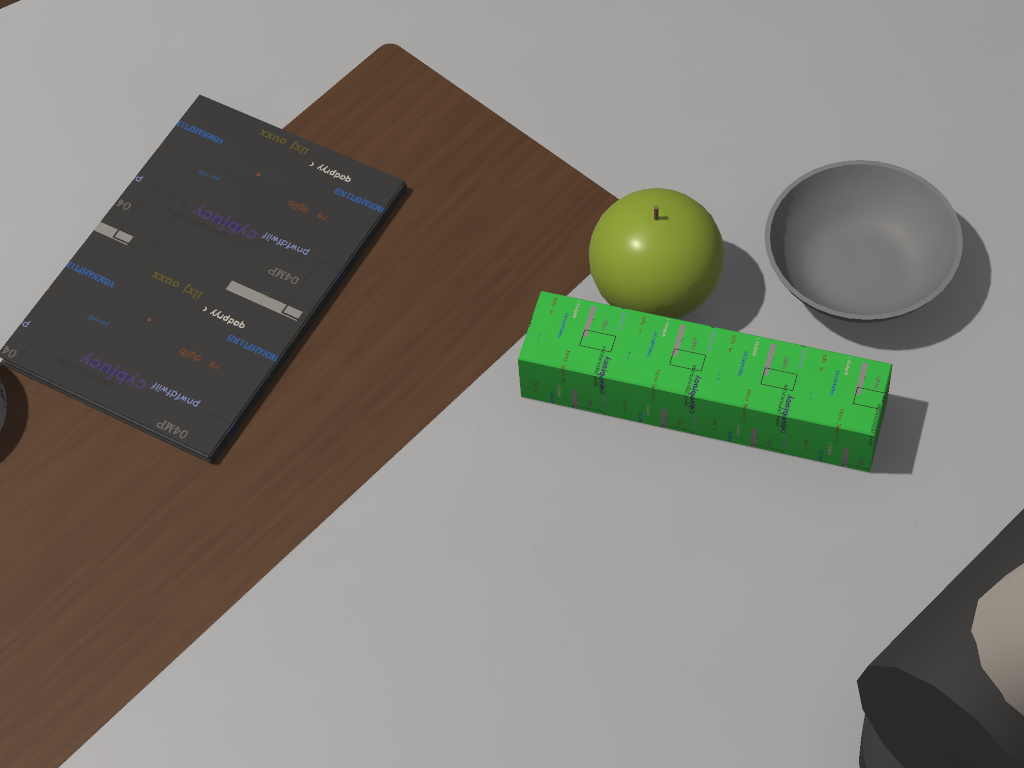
How far is pixel column 855, row 60 away from pixel column 688, row 101 in cm?
=> 11 cm
the camera and the book located at column 203, row 277 more than 100 cm apart? Yes or no?
=> Yes
How far does the bowl located at column 863, row 240 lie from the point of view of this shot in cm?
=> 144 cm
I want to know how far the box located at column 705, row 380 is from the camera. Give it in cm.
=> 135 cm
Tell me if pixel column 599, row 154 is nearer to the camera than 100 cm. Yes or no?
=> No
Is pixel column 623, row 227 in excess of 100 cm from the lens? Yes or no?
=> Yes
